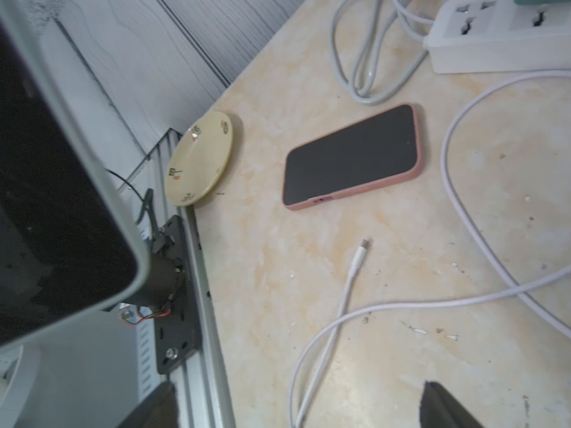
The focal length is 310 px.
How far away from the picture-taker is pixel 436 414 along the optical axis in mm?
80

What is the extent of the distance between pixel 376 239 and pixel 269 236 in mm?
127

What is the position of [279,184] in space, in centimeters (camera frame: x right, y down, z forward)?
(-0.6, -3.2, 36.0)

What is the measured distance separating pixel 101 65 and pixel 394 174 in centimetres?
51.1

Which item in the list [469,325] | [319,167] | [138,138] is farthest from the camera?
[138,138]

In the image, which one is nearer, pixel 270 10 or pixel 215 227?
pixel 215 227

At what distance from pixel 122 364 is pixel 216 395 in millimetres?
193

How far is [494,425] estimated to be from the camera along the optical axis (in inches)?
6.83

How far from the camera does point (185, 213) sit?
0.45 m

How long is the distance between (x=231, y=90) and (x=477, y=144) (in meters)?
0.39

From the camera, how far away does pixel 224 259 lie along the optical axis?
374 millimetres

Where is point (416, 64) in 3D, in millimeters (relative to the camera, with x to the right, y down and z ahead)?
(129, -137, 292)

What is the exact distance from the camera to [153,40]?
0.51 m

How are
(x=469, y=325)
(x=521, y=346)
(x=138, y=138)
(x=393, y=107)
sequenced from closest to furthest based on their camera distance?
(x=521, y=346)
(x=469, y=325)
(x=393, y=107)
(x=138, y=138)

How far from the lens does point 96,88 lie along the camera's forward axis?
53.7 cm

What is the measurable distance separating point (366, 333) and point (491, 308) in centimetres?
9.0

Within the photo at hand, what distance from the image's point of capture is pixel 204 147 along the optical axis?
0.49 metres

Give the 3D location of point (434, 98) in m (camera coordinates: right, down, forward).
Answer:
(0.137, -0.099, 0.272)

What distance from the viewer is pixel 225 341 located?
328mm

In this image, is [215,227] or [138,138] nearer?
[215,227]

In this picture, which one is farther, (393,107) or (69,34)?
(69,34)

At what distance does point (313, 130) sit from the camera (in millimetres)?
356

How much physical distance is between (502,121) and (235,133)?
33.4cm
